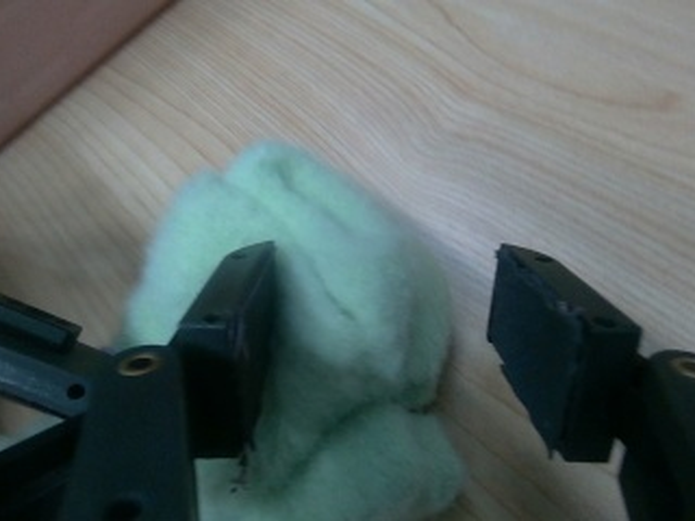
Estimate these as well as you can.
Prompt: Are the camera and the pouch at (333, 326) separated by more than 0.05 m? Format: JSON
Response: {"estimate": true}

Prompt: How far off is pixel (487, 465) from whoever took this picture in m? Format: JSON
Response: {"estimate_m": 0.112}

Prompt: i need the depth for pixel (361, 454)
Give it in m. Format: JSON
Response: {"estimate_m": 0.083}

